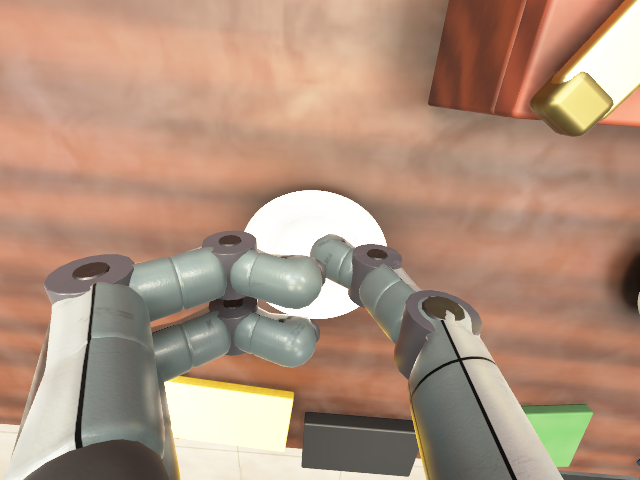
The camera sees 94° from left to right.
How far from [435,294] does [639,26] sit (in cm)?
8.0

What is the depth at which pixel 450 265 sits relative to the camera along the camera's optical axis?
0.22m

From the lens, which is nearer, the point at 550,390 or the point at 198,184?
the point at 198,184

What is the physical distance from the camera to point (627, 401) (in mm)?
278

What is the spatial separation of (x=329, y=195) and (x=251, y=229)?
0.06 m

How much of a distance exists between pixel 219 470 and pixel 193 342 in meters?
2.25

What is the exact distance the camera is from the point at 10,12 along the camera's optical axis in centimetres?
16.3

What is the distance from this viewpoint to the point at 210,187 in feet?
0.66

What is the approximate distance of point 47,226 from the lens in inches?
8.73

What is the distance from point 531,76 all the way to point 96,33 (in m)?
0.21

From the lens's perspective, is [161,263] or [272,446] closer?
[161,263]

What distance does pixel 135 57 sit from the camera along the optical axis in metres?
0.17

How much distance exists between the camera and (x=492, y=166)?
18.8cm

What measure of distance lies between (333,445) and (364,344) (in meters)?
0.13

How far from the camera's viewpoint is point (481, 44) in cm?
11.3

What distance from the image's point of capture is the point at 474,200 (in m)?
0.20

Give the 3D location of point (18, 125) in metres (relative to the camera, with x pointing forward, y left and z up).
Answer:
(0.190, 0.193, 0.073)

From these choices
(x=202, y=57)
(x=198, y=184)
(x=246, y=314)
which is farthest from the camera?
(x=198, y=184)

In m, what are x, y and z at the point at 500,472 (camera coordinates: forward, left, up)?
(0.046, -0.028, -0.036)

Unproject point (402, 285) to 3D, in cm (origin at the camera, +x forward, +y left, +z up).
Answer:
(9.2, -2.6, -1.4)

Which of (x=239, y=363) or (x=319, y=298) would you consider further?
(x=239, y=363)

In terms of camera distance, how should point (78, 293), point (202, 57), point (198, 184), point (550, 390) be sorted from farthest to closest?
point (550, 390) → point (198, 184) → point (202, 57) → point (78, 293)

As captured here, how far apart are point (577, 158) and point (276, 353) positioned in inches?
8.42
